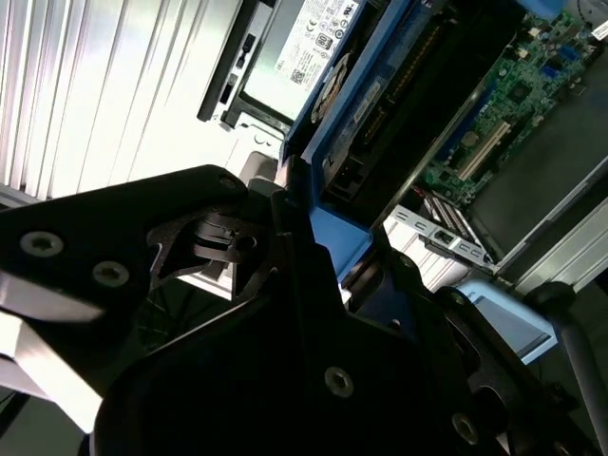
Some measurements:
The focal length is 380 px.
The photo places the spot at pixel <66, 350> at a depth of 6.3 centimeters.
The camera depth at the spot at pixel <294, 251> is 9.3 centimeters.
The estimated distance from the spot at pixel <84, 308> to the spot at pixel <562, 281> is 71.9 centimeters.
